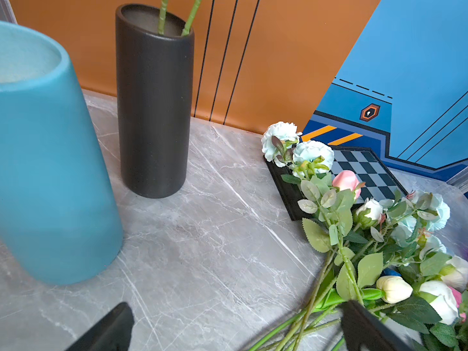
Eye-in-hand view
<question>What forward distance along the approach axis separates the fingertips from the black vase at (154,58) in millimetres? Use a full sentence.</question>
<answer>Moving straight along its axis, the tool tip reaches the level of the black vase at (154,58) after 166 mm.</answer>
<question>Tell me how much farther the gripper must advance to line up with the teal vase at (18,151). [millimetres] Use a full sentence.</question>
<answer>For the fingertips to be even with the teal vase at (18,151), the arm must advance 53 mm.</answer>
<question>sideways offset the black vase at (154,58) vs gripper
[millimetres] Use a full sentence.</question>
<answer>I need to move sideways to line up with the black vase at (154,58), and the move is 78 mm to the left.</answer>
<question>I'm trying to aim at the teal vase at (18,151) — tell me the sideways and up/down shift. [millimetres] Use a full sentence.</question>
<answer>To point right at the teal vase at (18,151), I need to shift 122 mm to the left and 52 mm up.</answer>
<question>Based on the wrist camera image, which vertical direction must the end effector shift to point directly at the black vase at (154,58)? Use a full sentence.</question>
<answer>For the jaws to point directly at the black vase at (154,58), the camera frame direction is up.</answer>
